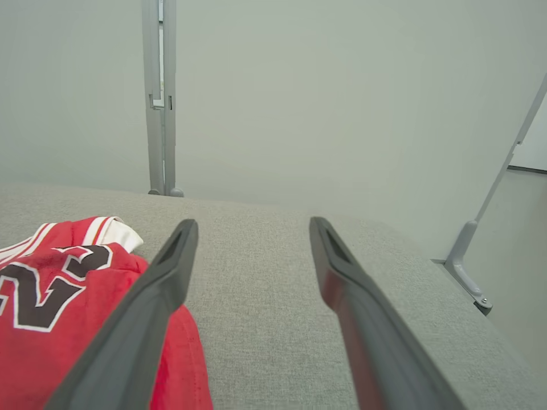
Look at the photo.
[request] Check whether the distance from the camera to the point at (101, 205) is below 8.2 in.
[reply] no
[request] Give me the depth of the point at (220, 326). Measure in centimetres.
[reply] 26.0 cm
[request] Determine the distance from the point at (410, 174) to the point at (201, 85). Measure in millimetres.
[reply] 646 mm
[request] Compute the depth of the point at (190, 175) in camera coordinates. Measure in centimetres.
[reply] 81.3 cm
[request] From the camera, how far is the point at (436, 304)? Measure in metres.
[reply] 0.357 m
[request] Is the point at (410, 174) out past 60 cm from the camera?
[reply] yes
